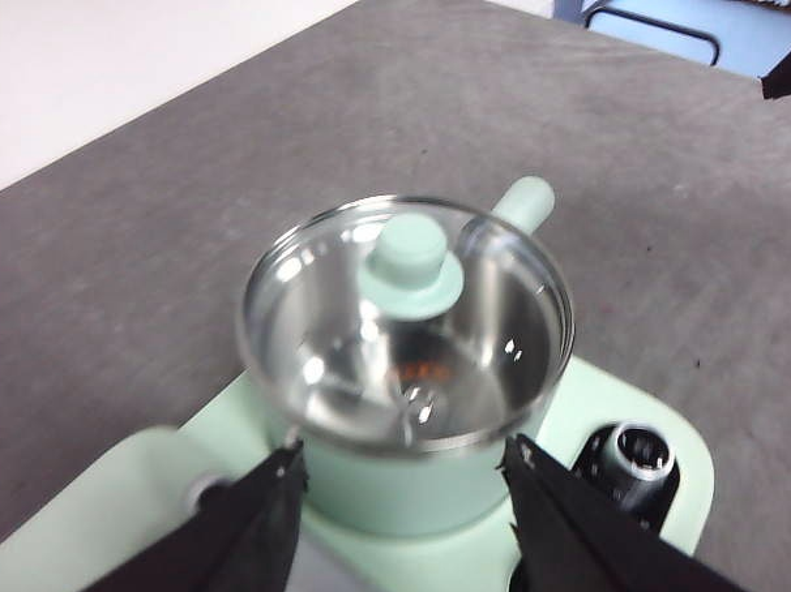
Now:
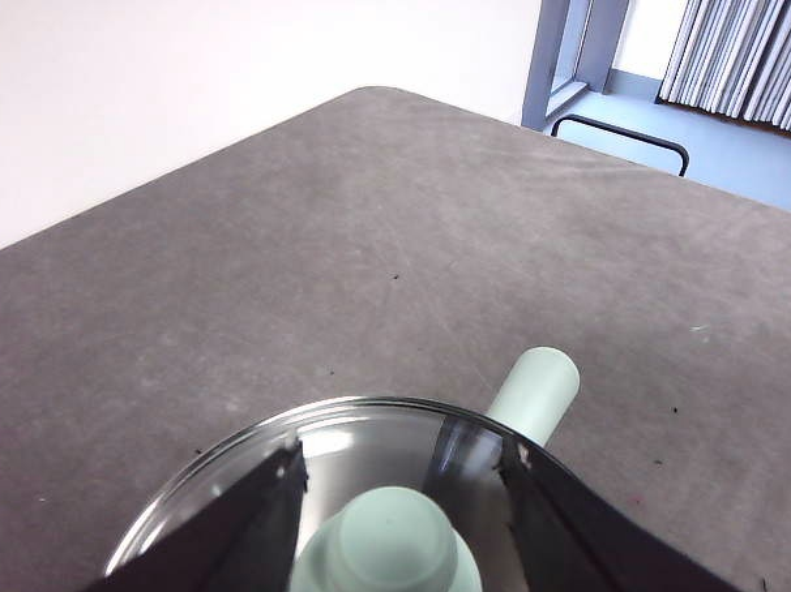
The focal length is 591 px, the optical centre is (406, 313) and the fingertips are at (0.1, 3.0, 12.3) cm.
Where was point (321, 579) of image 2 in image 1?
[373, 268]
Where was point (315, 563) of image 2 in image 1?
[370, 262]
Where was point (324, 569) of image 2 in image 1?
[375, 261]
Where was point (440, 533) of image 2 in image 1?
[440, 237]
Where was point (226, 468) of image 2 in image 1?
[312, 237]
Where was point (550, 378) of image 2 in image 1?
[532, 198]
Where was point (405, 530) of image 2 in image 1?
[421, 231]
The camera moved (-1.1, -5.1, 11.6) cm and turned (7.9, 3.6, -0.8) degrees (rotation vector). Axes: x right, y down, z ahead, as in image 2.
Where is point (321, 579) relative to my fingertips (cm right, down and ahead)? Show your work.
In image 1: (373, 268)
Lens distortion: small
Without the rotation = (373, 268) rotated by (-7.9, -3.6, 0.8) degrees = (336, 349)
Parallax in y = 349 - 579 = -230 px
Pixels from centre = 349 - 313 = 36 px
Depth = (focal length * move down - pixels from centre * move ahead) / parallax = (591 * (-5.1) - 36 * 11.6) / (-230) = (-3014.1 - 417.6) / (-230) = -3431.7 / (-230) = 14.9 cm
Right of the camera = (x - centre x) * depth / focal length = (321 - 406) * 14.9 / 591 = -2.1 cm
Down from the camera = (y - centre y) * depth / focal length = (579 - 313) * 14.9 / 591 = 6.7 cm
Offset = (right, down, depth) - fingertips = (-2.1, 6.7, 14.9) - (0.1, 3.0, 12.3) = (-2.2, 3.7, 2.6) cm
Is that point where the fingertips would close? no
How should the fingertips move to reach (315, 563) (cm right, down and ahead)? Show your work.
In image 1: (370, 262)
Lens distortion: small
Without the rotation = (370, 262) rotated by (-7.9, -3.6, 0.8) degrees = (333, 343)
Parallax in y = 343 - 563 = -220 px
Pixels from centre = 343 - 313 = 30 px
Depth = (focal length * move down - pixels from centre * move ahead) / parallax = (591 * (-5.1) - 30 * 11.6) / (-220) = (-3014.1 - 348) / (-220) = -3362.1 / (-220) = 15.3 cm
Right of the camera = (x - centre x) * depth / focal length = (315 - 406) * 15.3 / 591 = -2.4 cm
Down from the camera = (y - centre y) * depth / focal length = (563 - 313) * 15.3 / 591 = 6.5 cm
Offset = (right, down, depth) - fingertips = (-2.4, 6.5, 15.3) - (0.1, 3.0, 12.3) = (-2.5, 3.5, 3.0) cm
Is that point where the fingertips would close? no
